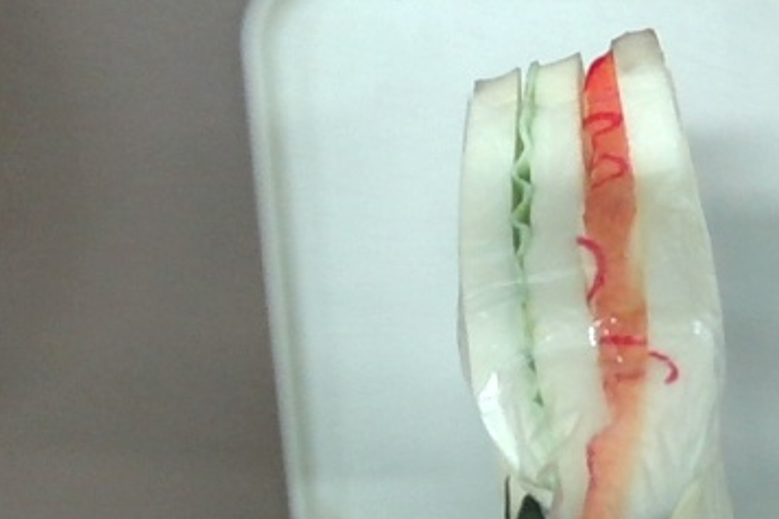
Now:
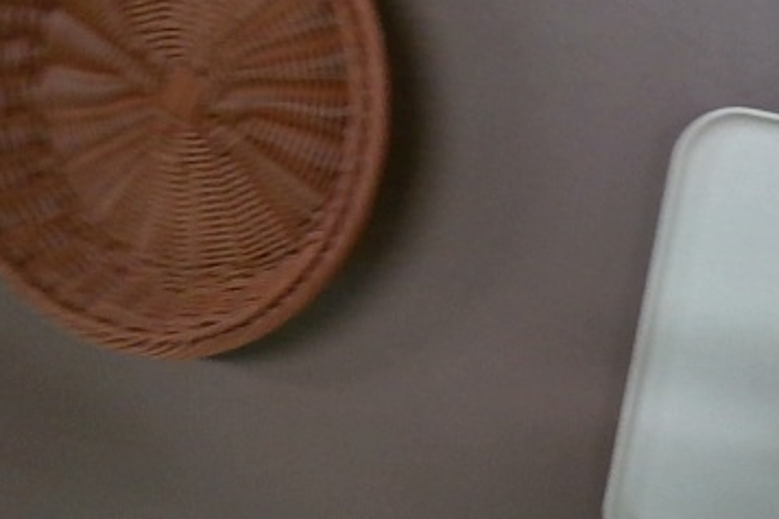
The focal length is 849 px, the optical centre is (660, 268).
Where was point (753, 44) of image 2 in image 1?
out of view
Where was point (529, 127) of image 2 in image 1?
[38, 41]
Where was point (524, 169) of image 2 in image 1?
[51, 101]
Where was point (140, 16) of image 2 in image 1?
out of view
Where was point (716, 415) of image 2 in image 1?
[405, 373]
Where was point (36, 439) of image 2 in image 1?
out of view
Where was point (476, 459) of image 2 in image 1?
[115, 498]
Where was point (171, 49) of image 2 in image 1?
out of view
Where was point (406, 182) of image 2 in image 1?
out of view
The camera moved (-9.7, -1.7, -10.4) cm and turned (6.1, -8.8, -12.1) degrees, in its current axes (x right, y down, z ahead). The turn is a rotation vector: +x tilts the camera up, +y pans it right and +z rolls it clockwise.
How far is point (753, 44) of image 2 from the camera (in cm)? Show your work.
In image 1: out of view, so can't triangulate
Depth by eye ≈ 44.8 cm
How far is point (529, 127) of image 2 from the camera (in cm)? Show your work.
In image 1: (38, 41)
Lens distortion: small
With the camera's turn undone = (38, 41) rotated by (-6.1, 8.8, 12.1) degrees = (276, 53)
Shift in x = 276 - 529 = -253 px
Pixels from centre = 276 - 660 = -384 px
Depth = (focal length × move right - pixels from centre × move ahead) / shift = (849 × (-9.7) - (-384) × (-10.4)) / (-253) = (-8235.3 - 3993.6) / (-253) = -12228.9 / (-253) = 48.3 cm
